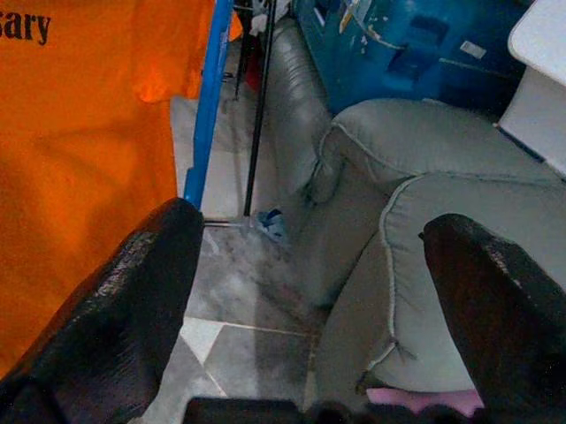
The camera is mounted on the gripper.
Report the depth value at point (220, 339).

about 0.815 m

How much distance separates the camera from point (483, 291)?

about 0.075 m

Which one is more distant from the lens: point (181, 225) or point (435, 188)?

point (435, 188)

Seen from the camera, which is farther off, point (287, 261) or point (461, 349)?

point (287, 261)

